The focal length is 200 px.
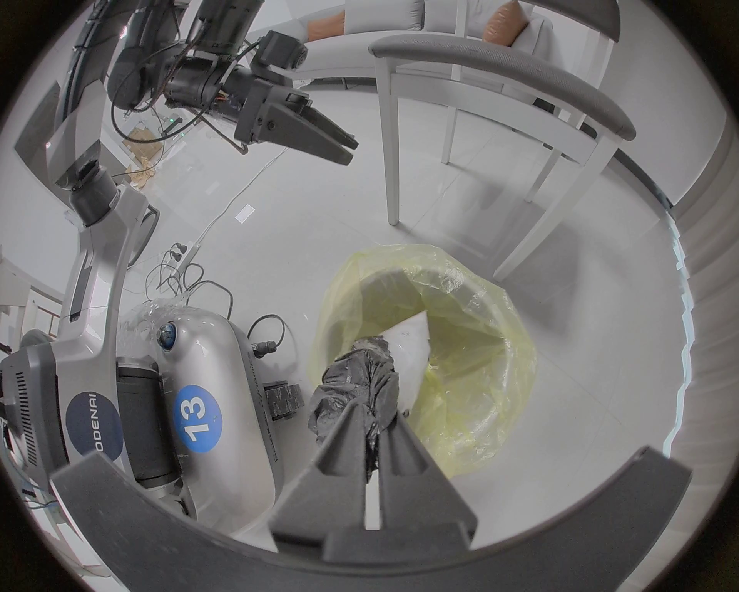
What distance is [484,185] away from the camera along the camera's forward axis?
1.928 feet

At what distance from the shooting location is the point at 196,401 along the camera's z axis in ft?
0.670

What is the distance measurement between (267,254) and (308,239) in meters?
0.145

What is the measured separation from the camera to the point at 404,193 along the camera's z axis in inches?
23.94

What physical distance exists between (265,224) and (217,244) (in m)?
0.234

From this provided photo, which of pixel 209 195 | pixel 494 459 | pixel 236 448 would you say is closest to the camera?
pixel 236 448

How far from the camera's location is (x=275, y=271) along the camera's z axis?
0.568 metres

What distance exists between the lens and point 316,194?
2.168ft

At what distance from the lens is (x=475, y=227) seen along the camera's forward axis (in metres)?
0.532

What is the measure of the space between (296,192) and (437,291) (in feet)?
2.254

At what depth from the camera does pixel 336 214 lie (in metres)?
0.612

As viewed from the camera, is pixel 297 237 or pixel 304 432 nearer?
pixel 304 432

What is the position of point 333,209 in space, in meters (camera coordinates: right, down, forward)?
(-0.120, -0.287, 0.623)

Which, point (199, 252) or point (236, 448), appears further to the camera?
point (199, 252)

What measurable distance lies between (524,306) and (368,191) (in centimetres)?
58.5

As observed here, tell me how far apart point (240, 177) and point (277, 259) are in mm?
640

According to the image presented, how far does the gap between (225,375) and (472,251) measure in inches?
23.83

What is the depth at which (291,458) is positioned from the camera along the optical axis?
1.281ft

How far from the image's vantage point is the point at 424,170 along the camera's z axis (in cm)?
64.1

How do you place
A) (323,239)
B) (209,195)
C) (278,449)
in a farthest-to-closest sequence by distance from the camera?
1. (209,195)
2. (323,239)
3. (278,449)

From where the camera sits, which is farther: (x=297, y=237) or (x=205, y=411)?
(x=297, y=237)

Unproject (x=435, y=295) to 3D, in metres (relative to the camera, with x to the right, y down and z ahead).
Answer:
(0.087, -0.001, 0.253)

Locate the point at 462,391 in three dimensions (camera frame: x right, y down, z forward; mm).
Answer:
(121, 122, 230)
